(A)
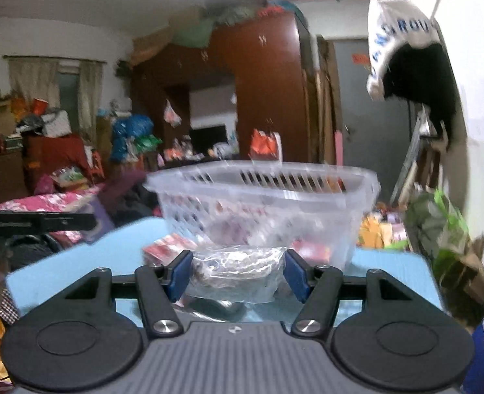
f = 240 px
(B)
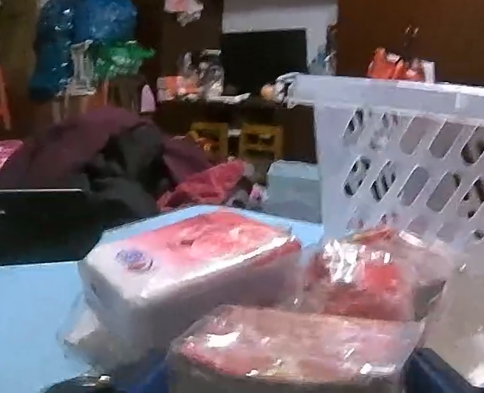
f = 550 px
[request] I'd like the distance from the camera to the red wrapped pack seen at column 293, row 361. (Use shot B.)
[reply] 12 cm
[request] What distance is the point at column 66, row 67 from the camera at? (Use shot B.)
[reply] 322 cm
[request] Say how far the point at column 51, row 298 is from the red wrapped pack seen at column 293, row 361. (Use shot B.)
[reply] 25 cm
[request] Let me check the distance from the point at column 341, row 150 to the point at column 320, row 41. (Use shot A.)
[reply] 137 cm
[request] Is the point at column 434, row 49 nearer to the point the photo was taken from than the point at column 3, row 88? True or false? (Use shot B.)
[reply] True
